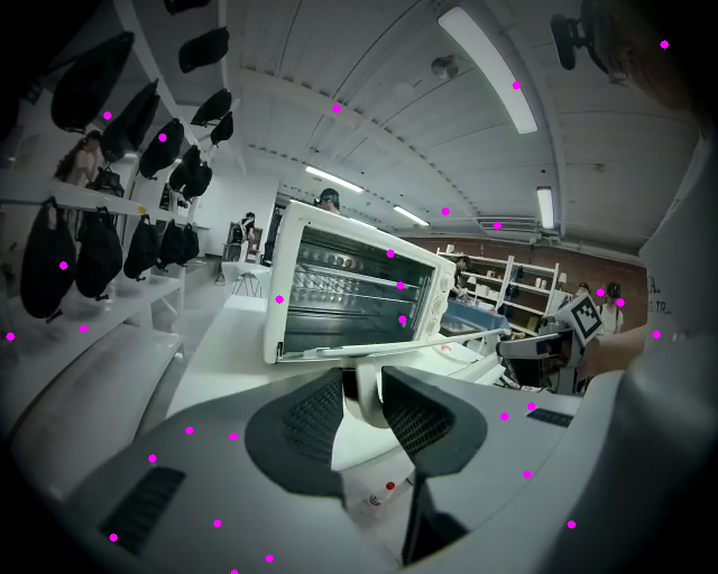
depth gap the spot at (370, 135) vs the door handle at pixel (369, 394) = 1717 mm
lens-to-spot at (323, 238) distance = 266 mm
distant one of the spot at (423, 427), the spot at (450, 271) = the spot at (450, 271)
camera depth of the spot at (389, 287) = 382 mm
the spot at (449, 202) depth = 3363 mm
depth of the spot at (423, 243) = 4990 mm
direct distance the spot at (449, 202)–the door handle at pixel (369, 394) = 4298 mm
